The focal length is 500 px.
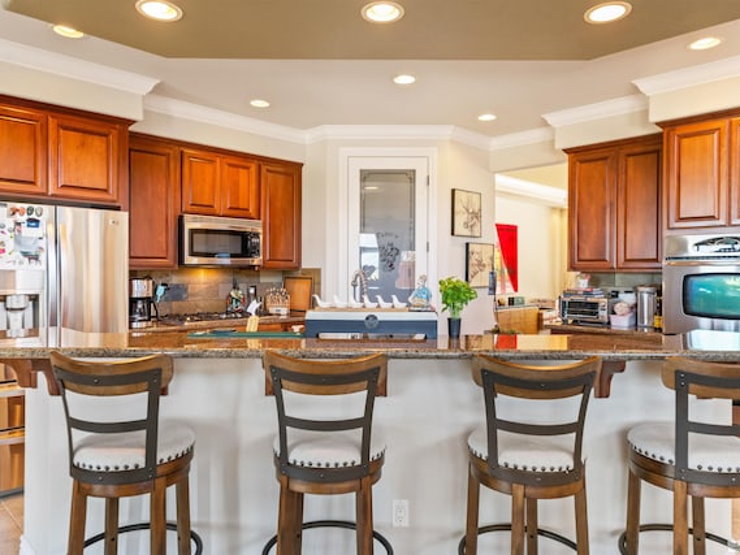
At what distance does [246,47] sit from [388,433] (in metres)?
1.96

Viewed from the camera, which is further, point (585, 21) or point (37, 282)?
point (37, 282)

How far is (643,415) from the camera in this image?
2.11 metres

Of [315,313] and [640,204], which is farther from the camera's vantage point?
[640,204]

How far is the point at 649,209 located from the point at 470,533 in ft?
10.3

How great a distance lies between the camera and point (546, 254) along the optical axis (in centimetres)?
868

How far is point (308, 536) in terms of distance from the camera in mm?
2145

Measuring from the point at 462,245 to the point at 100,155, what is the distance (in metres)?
3.17

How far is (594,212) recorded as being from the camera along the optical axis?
4.19 metres

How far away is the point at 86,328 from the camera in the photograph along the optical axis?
3.21 m

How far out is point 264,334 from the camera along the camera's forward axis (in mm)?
2252

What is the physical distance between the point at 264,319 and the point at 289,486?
2740 mm

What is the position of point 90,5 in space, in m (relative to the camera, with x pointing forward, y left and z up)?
(2.05, 1.16, 1.13)

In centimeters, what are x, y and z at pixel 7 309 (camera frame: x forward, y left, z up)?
(294, 217, -19)

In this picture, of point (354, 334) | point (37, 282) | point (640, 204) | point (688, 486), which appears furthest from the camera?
point (640, 204)

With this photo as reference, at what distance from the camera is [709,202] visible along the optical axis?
3.35m

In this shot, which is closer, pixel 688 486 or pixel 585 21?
pixel 688 486

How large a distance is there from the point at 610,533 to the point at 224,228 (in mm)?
3516

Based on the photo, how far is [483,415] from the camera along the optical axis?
2127 millimetres

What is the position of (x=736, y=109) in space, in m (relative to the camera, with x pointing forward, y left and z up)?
(3.25, -2.37, 1.08)

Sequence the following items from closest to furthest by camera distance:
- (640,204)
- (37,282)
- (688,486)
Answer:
(688,486)
(37,282)
(640,204)

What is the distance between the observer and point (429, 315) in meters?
2.14

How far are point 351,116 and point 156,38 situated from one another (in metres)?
2.20
